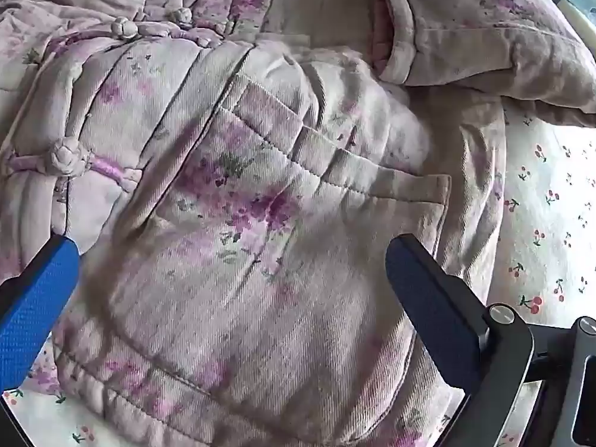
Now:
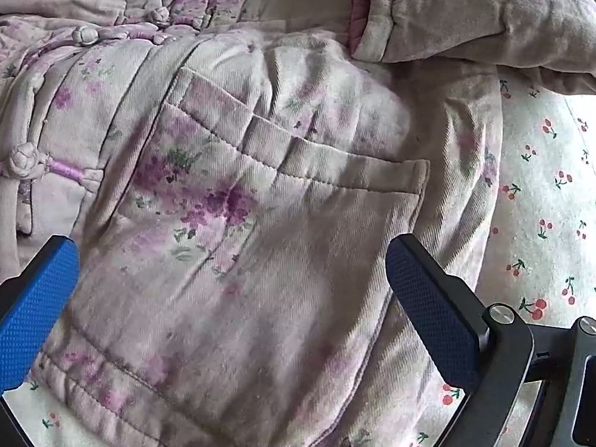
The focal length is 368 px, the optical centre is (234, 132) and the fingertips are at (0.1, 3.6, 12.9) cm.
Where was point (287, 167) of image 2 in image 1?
[330, 176]
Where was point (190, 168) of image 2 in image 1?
[242, 173]
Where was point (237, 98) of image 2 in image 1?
[290, 108]
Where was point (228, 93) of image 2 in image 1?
[282, 103]
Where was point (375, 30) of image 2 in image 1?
[400, 55]
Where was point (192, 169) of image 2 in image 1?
[244, 174]
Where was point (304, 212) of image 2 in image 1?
[339, 219]
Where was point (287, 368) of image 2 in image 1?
[344, 360]
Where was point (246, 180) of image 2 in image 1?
[294, 186]
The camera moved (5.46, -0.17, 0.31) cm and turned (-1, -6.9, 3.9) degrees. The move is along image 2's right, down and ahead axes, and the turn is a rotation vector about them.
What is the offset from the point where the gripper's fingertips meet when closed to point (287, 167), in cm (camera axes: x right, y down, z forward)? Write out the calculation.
Match in image 1: (330, 176)
Lens distortion: small
Corrected for the turn = (330, 176) rotated by (1, 6.9, -3.9) degrees = (382, 163)
Shift in x = 382 - 287 = 95 px
Pixels from centre = 382 - 234 = 148 px
Depth = (focal length * move right - pixels from centre * move ahead) / shift = (368 * 5.46 - 148 * 0.31) / 95 = (2009.28 - 45.88) / 95 = 1963.4 / 95 = 20.7 cm
Right of the camera = (x - centre x) * depth / focal length = (287 - 234) * 20.7 / 368 = 3.0 cm
Down from the camera = (y - centre y) * depth / focal length = (167 - 132) * 20.7 / 368 = 2.0 cm
Offset = (right, down, depth) - fingertips = (3.0, 2.0, 20.7) - (0.1, 3.6, 12.9) = (2.9, -1.6, 7.8) cm
Between the fingers? no
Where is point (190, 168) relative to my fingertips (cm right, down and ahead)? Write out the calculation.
Match in image 1: (242, 173)
Lens distortion: small
Corrected for the turn = (242, 173) rotated by (1, 6.9, -3.9) degrees = (289, 165)
Shift in x = 289 - 190 = 99 px
Pixels from centre = 289 - 234 = 55 px
Depth = (focal length * move right - pixels from centre * move ahead) / shift = (368 * 5.46 - 55 * 0.31) / 99 = (2009.28 - 17.05) / 99 = 1992.23 / 99 = 20.1 cm
Right of the camera = (x - centre x) * depth / focal length = (190 - 234) * 20.1 / 368 = -2.4 cm
Down from the camera = (y - centre y) * depth / focal length = (168 - 132) * 20.1 / 368 = 2.0 cm
Offset = (right, down, depth) - fingertips = (-2.4, 2.0, 20.1) - (0.1, 3.6, 12.9) = (-2.5, -1.6, 7.2) cm
Between the fingers? no
